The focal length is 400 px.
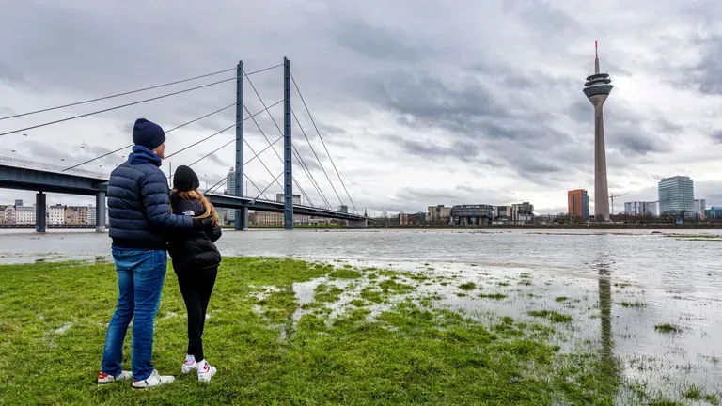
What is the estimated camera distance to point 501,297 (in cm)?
896

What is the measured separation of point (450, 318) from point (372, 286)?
12.7 ft

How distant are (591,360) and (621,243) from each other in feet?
131

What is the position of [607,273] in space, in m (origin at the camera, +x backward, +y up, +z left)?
(-14.27, -2.51, -8.86)

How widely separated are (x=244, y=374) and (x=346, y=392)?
116 cm

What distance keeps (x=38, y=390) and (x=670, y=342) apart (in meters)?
7.67

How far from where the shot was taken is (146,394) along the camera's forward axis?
377cm

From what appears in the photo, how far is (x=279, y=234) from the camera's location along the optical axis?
7138 cm

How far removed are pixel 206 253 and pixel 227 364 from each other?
4.48 feet

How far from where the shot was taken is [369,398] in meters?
3.72

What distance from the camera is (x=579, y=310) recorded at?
300 inches

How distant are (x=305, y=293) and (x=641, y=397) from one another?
686 centimetres

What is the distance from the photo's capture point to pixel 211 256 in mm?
4203

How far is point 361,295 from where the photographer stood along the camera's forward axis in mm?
9117

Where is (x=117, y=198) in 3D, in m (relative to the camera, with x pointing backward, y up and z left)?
(-3.81, 0.04, 2.33)

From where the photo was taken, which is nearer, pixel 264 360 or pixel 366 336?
pixel 264 360

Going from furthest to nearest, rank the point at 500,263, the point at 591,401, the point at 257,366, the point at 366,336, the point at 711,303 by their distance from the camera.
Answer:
the point at 500,263, the point at 711,303, the point at 366,336, the point at 257,366, the point at 591,401

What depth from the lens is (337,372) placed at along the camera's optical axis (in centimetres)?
431

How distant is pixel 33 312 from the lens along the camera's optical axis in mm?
7051

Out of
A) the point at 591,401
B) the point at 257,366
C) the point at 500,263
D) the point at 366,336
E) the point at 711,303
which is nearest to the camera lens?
the point at 591,401

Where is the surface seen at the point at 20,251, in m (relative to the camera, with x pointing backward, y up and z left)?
(-25.53, -3.11, 21.87)

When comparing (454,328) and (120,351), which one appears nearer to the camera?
(120,351)

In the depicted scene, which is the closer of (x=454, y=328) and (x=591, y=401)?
(x=591, y=401)
